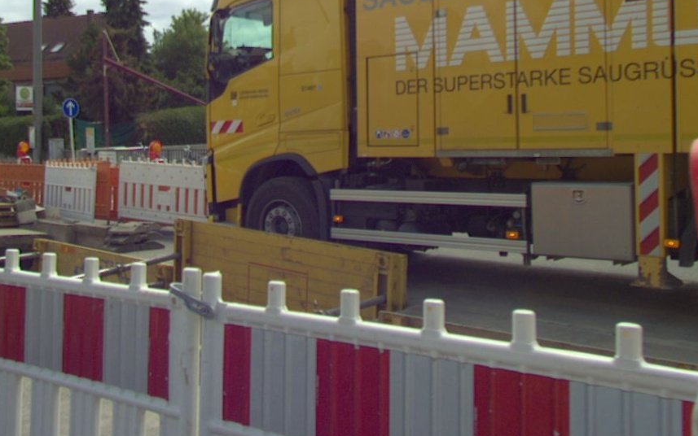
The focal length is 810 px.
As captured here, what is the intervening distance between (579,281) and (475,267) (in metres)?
1.26

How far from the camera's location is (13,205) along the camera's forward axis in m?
11.8

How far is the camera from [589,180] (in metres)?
7.55

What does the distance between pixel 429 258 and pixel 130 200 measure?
5.18m

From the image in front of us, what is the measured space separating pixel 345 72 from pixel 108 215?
6278 millimetres

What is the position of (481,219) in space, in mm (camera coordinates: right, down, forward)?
(1255, -5, 8265)

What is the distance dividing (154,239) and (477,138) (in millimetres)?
5158

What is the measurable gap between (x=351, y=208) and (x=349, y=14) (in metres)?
1.91

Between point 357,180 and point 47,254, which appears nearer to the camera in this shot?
point 357,180

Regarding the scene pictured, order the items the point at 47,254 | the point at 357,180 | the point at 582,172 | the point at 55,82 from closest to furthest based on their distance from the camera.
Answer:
the point at 582,172, the point at 357,180, the point at 47,254, the point at 55,82

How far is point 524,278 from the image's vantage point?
28.3ft

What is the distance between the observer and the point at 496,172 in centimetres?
807

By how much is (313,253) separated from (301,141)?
1.32 metres

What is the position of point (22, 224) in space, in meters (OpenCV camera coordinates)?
(-4.93, 0.13, 11.80)

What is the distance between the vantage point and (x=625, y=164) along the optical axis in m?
7.39

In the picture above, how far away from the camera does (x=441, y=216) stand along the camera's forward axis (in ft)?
26.9

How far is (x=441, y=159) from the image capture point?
8412mm

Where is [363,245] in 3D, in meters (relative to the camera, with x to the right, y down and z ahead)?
(0.13, 0.26, 8.26)

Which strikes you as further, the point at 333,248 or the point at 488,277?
the point at 488,277

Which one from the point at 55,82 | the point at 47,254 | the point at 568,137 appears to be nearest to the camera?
the point at 568,137

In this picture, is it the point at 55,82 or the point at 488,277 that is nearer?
the point at 488,277

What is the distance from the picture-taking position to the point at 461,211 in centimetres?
832

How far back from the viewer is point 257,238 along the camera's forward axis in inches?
328
